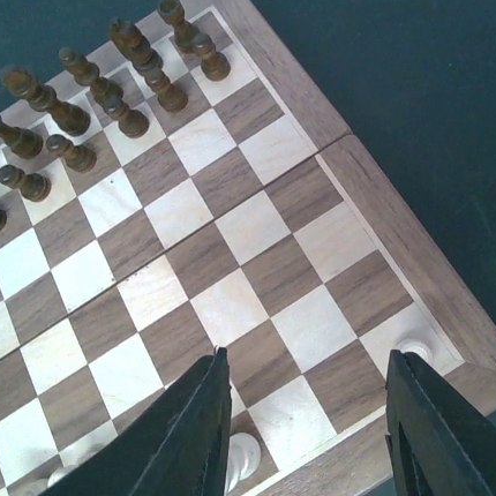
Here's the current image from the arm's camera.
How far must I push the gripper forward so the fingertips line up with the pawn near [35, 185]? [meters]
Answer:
0.160 meters.
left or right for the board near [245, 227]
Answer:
Left.
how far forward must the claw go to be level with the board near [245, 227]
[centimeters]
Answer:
13.4 centimeters.
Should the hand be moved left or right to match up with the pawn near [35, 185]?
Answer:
Left.
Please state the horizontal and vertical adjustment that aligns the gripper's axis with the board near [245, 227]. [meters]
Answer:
Left: 0.031 meters, down: 0.032 meters.
